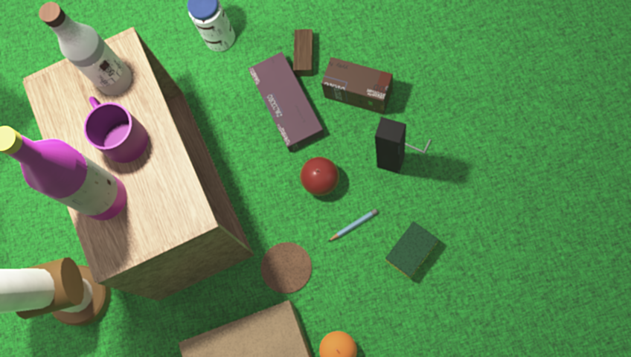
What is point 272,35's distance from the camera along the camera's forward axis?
1484 mm

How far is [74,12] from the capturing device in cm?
155.3

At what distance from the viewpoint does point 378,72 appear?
4.432 ft

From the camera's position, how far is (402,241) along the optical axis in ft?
4.279

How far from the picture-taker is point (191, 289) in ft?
4.446

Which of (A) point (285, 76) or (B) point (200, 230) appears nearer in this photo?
(B) point (200, 230)

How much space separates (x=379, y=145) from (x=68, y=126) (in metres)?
0.535

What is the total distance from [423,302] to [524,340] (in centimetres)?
19.4

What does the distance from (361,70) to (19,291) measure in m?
0.733

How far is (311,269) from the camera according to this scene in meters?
1.336

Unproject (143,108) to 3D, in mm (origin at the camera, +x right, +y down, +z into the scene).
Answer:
(-286, -117, 1147)

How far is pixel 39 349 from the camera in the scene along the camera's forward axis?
1.357 metres

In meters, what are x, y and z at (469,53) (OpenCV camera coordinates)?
(0.318, -0.260, 1.423)

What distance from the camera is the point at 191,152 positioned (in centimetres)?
142.2

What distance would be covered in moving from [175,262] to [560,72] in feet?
2.780

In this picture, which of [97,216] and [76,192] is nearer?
[76,192]

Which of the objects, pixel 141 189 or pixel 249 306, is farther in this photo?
pixel 249 306
